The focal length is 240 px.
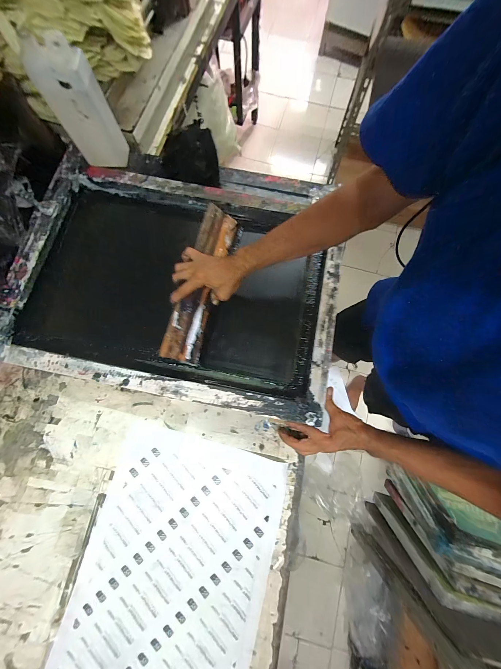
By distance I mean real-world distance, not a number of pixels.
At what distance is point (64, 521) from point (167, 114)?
1007mm

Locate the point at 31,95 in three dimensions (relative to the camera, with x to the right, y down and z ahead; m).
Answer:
(-0.520, -0.568, 0.567)

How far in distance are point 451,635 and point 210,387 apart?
3.099 ft

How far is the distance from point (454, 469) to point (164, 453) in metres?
0.478

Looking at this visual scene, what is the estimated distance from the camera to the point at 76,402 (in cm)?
48.0

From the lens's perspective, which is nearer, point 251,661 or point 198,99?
point 251,661

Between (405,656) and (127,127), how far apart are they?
1.729m

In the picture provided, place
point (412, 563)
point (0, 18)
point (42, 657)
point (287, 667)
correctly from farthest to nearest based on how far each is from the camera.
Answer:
point (287, 667) → point (412, 563) → point (0, 18) → point (42, 657)

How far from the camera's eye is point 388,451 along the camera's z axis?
0.394 m

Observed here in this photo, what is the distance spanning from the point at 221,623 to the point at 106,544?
240 mm

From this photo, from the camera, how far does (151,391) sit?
0.445 metres

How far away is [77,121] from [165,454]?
2.259 ft

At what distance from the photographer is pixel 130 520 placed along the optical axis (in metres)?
0.440

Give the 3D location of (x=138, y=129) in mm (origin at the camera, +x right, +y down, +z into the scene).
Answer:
(-298, -543, 635)

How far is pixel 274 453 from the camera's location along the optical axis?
0.469 m

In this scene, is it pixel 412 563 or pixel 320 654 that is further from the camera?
pixel 320 654

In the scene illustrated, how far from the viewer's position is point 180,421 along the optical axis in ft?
1.574

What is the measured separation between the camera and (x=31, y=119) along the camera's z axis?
60.8 cm

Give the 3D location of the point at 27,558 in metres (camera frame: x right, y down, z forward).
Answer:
(-0.394, 0.395, 0.422)

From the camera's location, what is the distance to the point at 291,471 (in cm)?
46.3

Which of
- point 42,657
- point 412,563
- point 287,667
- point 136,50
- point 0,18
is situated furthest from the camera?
point 287,667

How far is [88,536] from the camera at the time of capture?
43.0cm

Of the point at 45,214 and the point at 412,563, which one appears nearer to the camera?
the point at 45,214
